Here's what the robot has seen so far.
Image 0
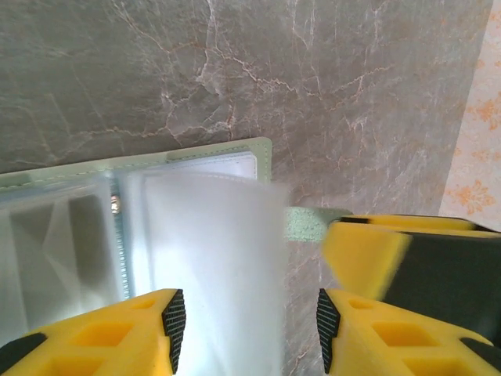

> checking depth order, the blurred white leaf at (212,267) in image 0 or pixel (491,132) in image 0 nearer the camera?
the blurred white leaf at (212,267) in image 0
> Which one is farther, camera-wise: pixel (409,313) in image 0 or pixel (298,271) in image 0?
pixel (298,271) in image 0
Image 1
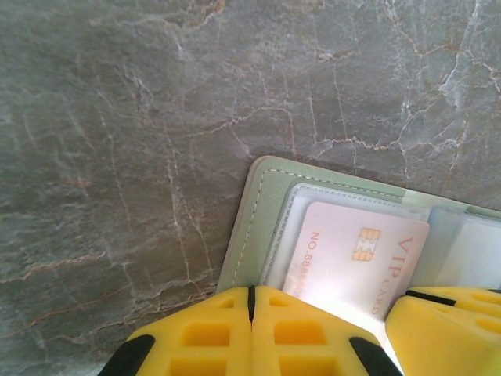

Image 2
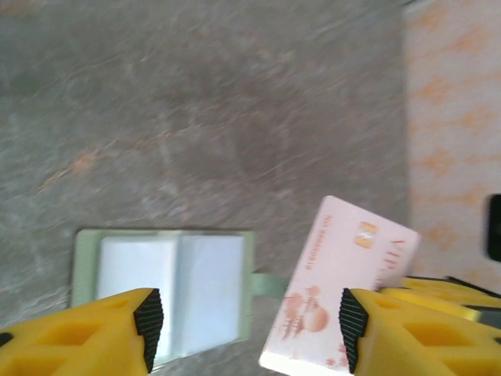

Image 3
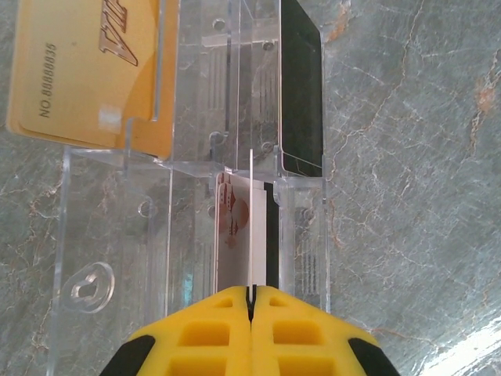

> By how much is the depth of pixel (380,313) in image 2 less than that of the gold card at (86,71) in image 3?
3.4 cm
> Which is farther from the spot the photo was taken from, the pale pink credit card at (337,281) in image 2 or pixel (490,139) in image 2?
pixel (490,139) in image 2
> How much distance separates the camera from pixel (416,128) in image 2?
approximately 60.0 cm
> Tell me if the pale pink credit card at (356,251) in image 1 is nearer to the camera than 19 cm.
yes
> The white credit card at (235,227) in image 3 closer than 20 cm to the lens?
yes
